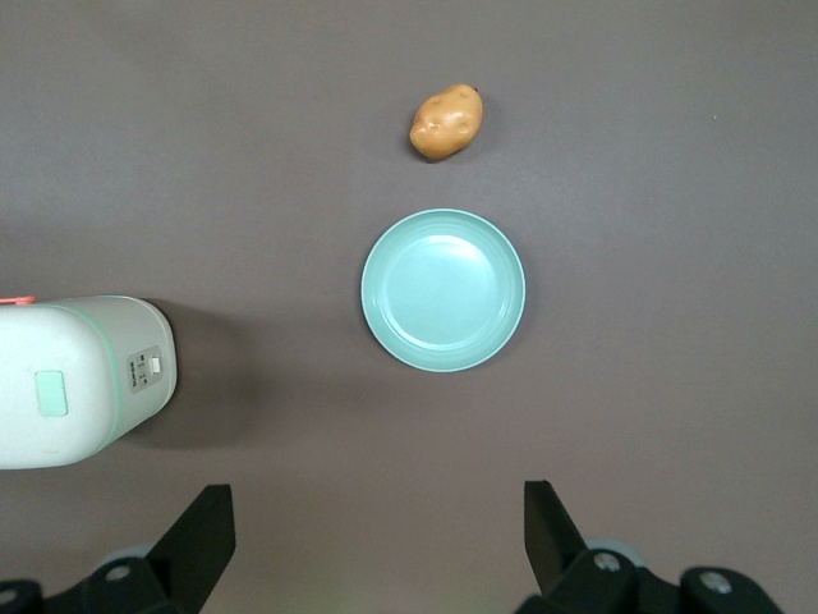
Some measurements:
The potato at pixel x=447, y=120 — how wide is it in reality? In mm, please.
around 65 mm
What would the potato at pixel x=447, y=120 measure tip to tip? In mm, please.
around 92 mm
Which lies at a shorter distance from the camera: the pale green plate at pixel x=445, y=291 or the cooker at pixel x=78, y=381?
the cooker
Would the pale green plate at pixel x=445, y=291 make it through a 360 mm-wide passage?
yes
